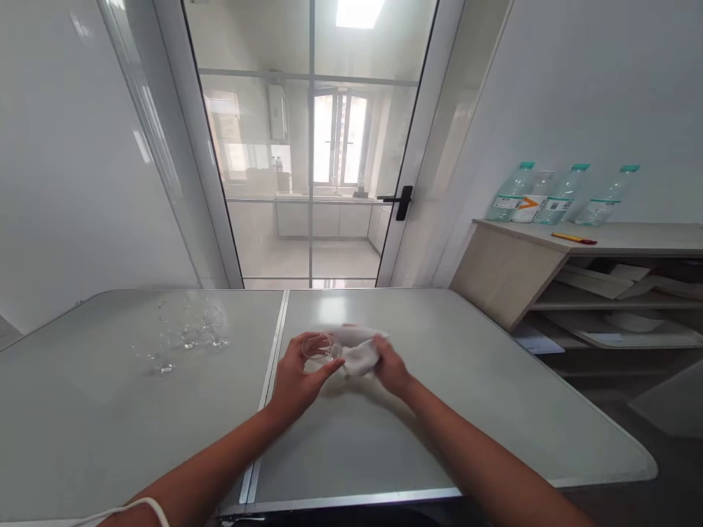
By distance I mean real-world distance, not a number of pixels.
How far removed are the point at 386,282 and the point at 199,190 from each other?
0.96 meters

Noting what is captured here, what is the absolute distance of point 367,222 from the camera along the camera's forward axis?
3067 mm

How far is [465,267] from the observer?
851 mm

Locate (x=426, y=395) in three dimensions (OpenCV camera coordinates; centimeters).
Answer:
(11.7, 27.8, 37.2)

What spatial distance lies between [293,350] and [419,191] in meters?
0.87

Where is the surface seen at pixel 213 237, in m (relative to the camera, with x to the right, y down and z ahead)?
(-0.586, -0.147, 0.904)

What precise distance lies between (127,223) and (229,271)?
103.9 cm

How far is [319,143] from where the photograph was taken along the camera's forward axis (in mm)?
2895

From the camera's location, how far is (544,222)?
0.78 m

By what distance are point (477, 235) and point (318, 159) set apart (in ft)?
9.30

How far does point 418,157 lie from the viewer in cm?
85.2

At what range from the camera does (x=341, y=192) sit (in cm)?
307.8

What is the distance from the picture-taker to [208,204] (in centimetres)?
82.8

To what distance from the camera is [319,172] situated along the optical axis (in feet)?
10.00

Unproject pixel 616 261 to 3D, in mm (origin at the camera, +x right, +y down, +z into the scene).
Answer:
(795, -7, 782)

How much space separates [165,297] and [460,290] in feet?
3.30

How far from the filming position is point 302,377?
330 millimetres

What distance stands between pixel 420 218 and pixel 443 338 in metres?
0.59
